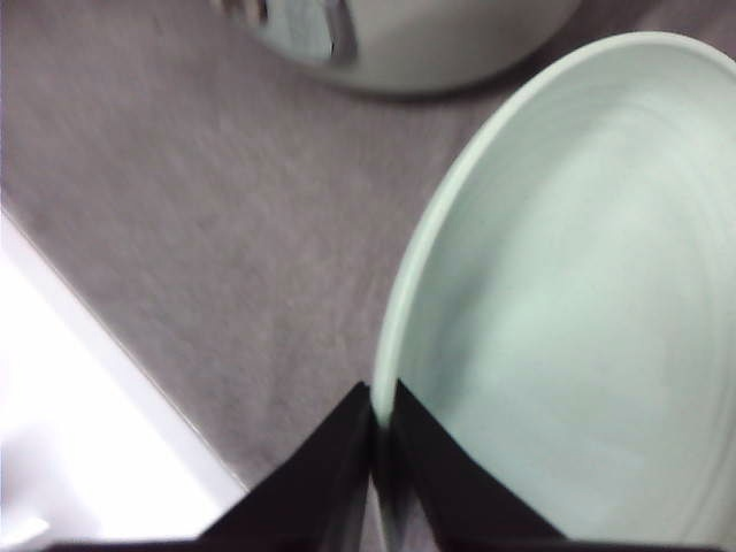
Please report the distance between the lens and the spot at x=176, y=240. [m] Reply in plain English.
Along the camera's viewing axis, the spot at x=176, y=240 is 0.321 meters out.
What distance is the spot at x=422, y=437 from the camera at? [m] Reply in plain English.
The distance between the lens and the spot at x=422, y=437 is 0.088 meters.
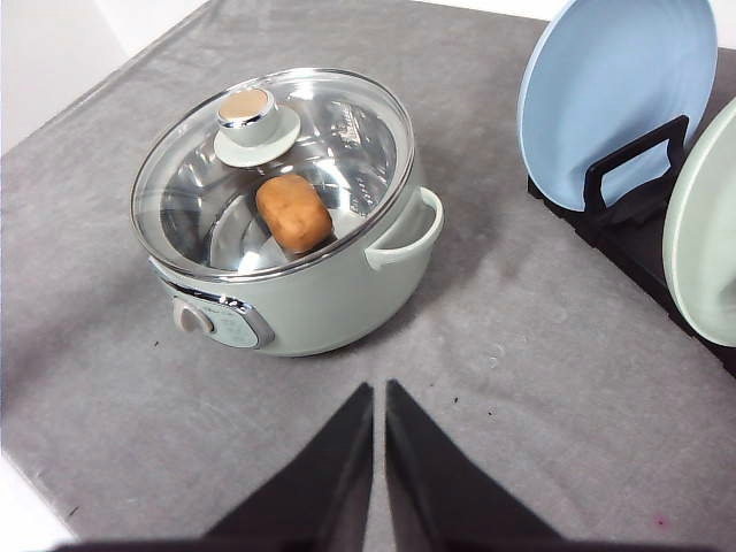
Please report the distance between the lens and the spot at x=208, y=220. [m] Reply in plain English.
Along the camera's viewing axis, the spot at x=208, y=220 is 0.498 meters out.
What distance is the spot at x=415, y=488 from the camera at? [m] Reply in plain English.
The distance between the lens and the spot at x=415, y=488 is 0.084 meters.
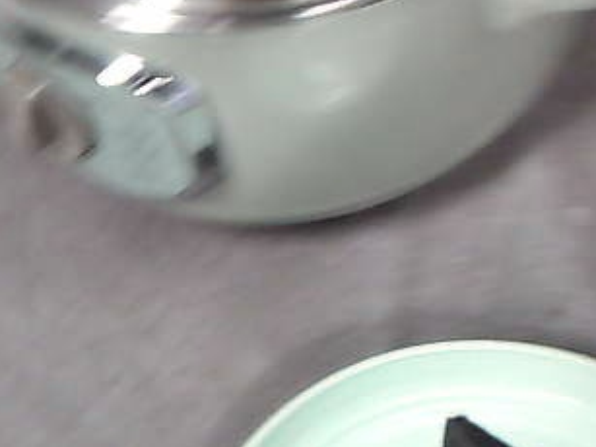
Please report the distance between the lens and the spot at x=507, y=45. [m] Reply in plain English.
Along the camera's viewing axis, the spot at x=507, y=45 is 0.296 meters out.
What distance is the spot at x=426, y=103 from the camera at? [m] Reply in plain English.
The distance between the lens and the spot at x=426, y=103 is 0.298 meters.
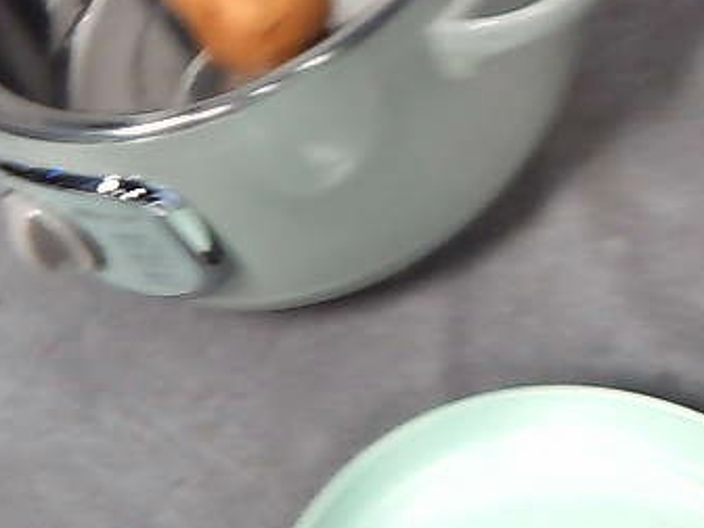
Please report the distance between the lens and the spot at x=99, y=357. [m] Reply in plain English.
Along the camera's viewing axis, the spot at x=99, y=357 is 0.412 meters out.
What distance is the spot at x=40, y=114 from the camera at? [m] Reply in plain English.
The distance between the lens and the spot at x=40, y=114 is 0.304 meters.
